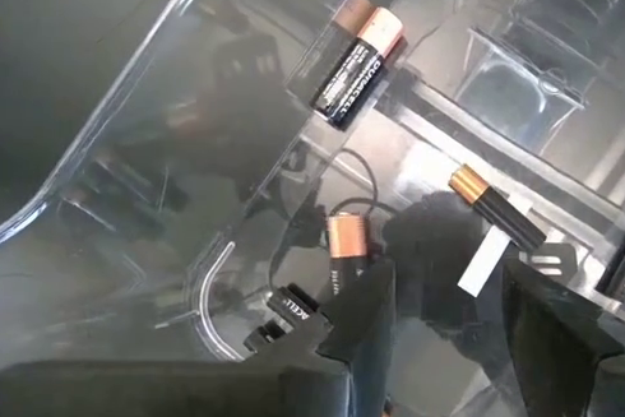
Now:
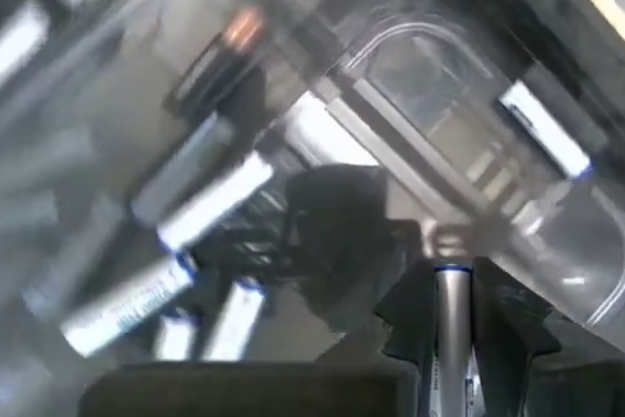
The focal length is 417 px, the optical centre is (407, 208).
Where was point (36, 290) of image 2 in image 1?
out of view
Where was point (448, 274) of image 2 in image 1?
moved
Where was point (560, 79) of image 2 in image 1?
out of view
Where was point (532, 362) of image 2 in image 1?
on the gripper
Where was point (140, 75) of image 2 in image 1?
[575, 272]
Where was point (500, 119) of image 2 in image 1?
out of view
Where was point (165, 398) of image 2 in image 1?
on the gripper
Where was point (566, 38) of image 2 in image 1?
out of view
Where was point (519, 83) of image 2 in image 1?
out of view
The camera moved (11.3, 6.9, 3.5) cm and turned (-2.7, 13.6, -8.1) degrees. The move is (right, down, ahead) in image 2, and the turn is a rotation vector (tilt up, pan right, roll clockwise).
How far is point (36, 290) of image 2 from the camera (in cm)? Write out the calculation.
Match in image 1: out of view, so can't triangulate
Depth ≈ 13.7 cm
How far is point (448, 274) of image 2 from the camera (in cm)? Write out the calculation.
Match in image 1: it moved, so can't triangulate
Depth ≈ 9.4 cm
